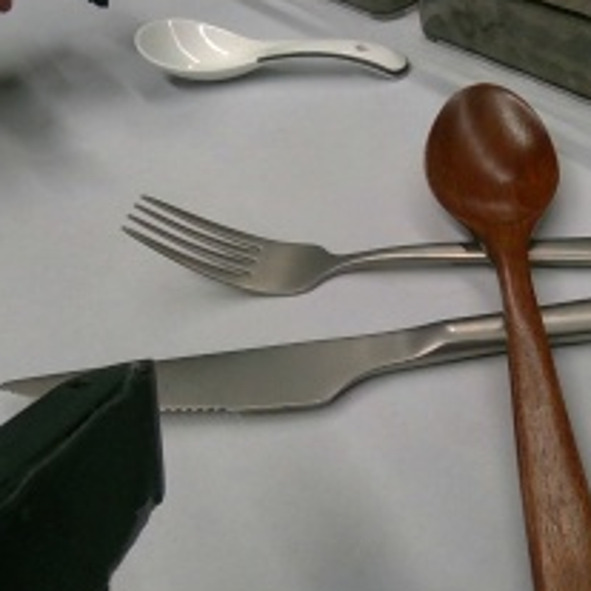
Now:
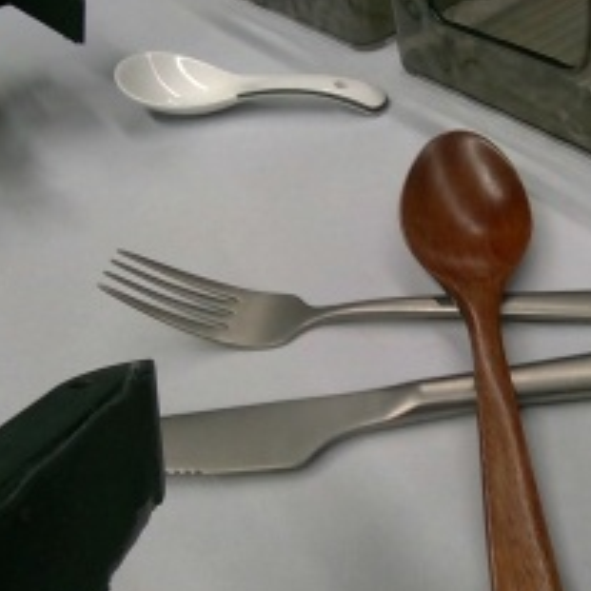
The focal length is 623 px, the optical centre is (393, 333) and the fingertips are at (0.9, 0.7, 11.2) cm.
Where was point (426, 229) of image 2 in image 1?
[452, 178]
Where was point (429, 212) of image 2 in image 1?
[455, 162]
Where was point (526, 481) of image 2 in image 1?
[559, 416]
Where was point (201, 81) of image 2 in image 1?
[221, 46]
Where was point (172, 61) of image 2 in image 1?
[193, 28]
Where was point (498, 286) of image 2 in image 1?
[526, 231]
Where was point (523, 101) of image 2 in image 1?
[547, 62]
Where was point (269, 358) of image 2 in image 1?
[293, 303]
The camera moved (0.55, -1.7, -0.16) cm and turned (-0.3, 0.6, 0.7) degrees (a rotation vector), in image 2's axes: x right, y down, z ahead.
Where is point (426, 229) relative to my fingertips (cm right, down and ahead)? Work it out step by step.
Same point in image 1: (452, 178)
Lens distortion: small
Without the rotation = (452, 178) rotated by (0.3, -0.6, -0.7) degrees = (444, 174)
Parallax in y = 174 - 229 = -55 px
Pixels from centre = 174 - 333 = -159 px
Depth = (focal length × move down - pixels from centre × move ahead) / parallax = (623 × (-1.7) - (-159) × (-0.16)) / (-55) = (-1059.1 - 25.44) / (-55) = -1084.54 / (-55) = 19.7 cm
Right of the camera = (x - centre x) × depth / focal length = (426 - 393) × 19.7 / 623 = 1.0 cm
Down from the camera = (y - centre y) × depth / focal length = (229 - 333) × 19.7 / 623 = -3.3 cm
Offset = (right, down, depth) - fingertips = (1.0, -3.3, 19.7) - (0.9, 0.7, 11.2) = (0.1, -4.0, 8.5) cm
Between the fingers? no
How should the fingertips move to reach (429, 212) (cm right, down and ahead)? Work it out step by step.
Same point in image 1: (455, 162)
Lens distortion: small
Without the rotation = (455, 162) rotated by (0.3, -0.6, -0.7) degrees = (446, 158)
Parallax in y = 158 - 212 = -54 px
Pixels from centre = 158 - 333 = -175 px
Depth = (focal length × move down - pixels from centre × move ahead) / parallax = (623 × (-1.7) - (-175) × (-0.16)) / (-54) = (-1059.1 - 28) / (-54) = -1087.1 / (-54) = 20.1 cm
Right of the camera = (x - centre x) × depth / focal length = (429 - 393) × 20.1 / 623 = 1.2 cm
Down from the camera = (y - centre y) × depth / focal length = (212 - 333) × 20.1 / 623 = -3.9 cm
Offset = (right, down, depth) - fingertips = (1.2, -3.9, 20.1) - (0.9, 0.7, 11.2) = (0.3, -4.6, 8.9) cm
Between the fingers? no
